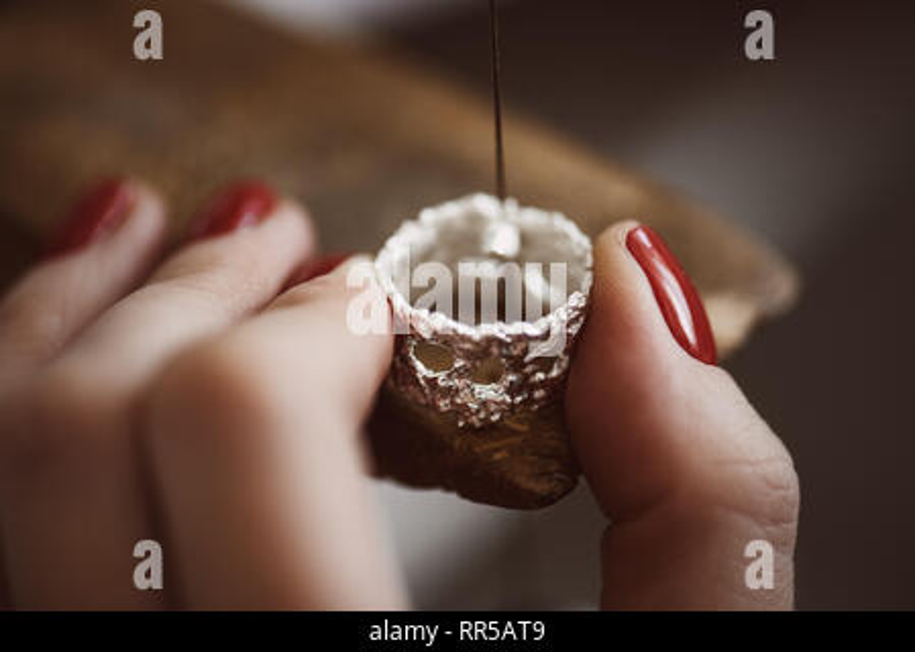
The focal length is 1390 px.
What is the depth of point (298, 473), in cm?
10.6
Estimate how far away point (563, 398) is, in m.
0.125
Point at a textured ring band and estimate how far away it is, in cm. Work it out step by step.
Pixel: (492, 310)
Edge pixels: (459, 424), (508, 200)
Span in pixels = sqrt((508 - 459)**2 + (424 - 200)**2) = 229 px
Physical span ~ 2.1 cm
Distance from the camera = focal length * physical span / span in pixels = 1390 * 2.1 / 229 = 12.7 cm
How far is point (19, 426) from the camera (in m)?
0.114
